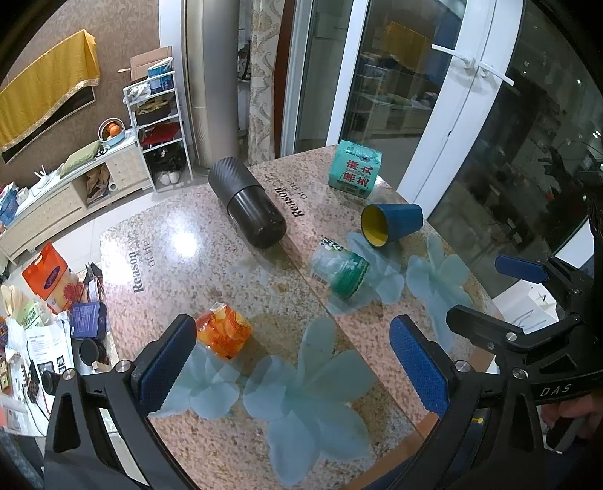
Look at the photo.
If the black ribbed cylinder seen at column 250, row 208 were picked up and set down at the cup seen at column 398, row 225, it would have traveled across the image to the right.
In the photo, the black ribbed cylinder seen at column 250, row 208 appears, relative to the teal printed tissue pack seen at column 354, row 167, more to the left.
